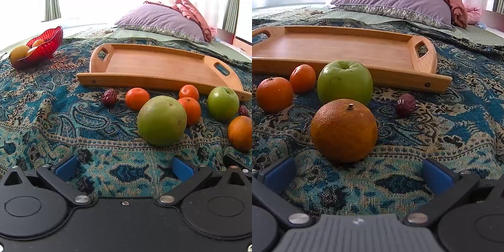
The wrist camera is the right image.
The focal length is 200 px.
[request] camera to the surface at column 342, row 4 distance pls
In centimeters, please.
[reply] 97.2 cm from the camera.
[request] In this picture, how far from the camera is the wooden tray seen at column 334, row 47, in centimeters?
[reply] The camera is 35.5 cm from the wooden tray seen at column 334, row 47.
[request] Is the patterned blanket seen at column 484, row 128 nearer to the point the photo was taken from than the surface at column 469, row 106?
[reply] yes
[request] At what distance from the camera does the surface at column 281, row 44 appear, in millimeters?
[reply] That's 354 mm.
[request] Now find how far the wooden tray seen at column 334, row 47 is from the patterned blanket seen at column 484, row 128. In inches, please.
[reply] Just about 11.6 in.
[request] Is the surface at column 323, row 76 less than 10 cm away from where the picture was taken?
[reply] no
